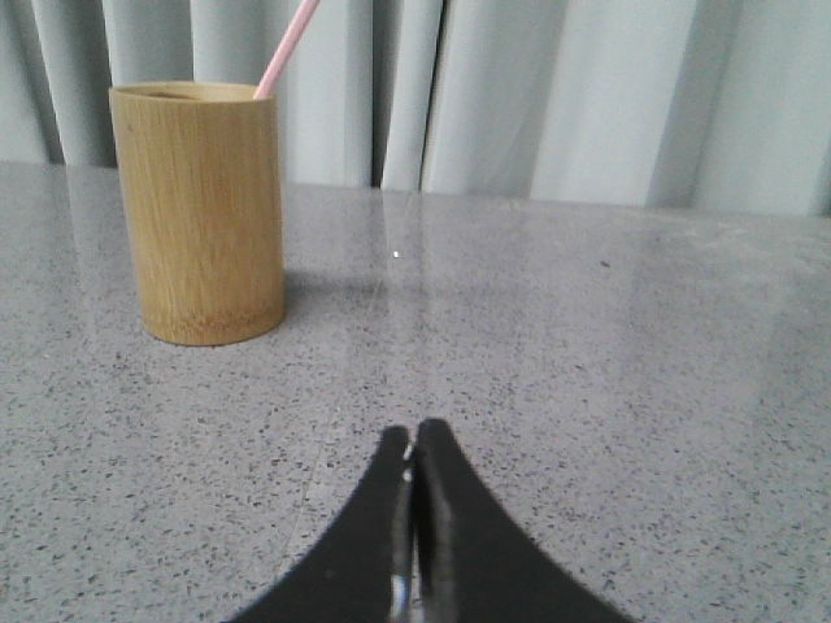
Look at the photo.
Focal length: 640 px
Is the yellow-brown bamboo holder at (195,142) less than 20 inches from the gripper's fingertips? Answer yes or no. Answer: yes
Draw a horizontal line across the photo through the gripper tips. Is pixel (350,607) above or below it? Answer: below
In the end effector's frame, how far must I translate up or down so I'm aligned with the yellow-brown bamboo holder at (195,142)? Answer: 1.3 inches up
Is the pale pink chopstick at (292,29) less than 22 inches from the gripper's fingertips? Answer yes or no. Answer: yes
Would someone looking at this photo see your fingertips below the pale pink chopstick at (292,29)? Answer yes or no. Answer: yes
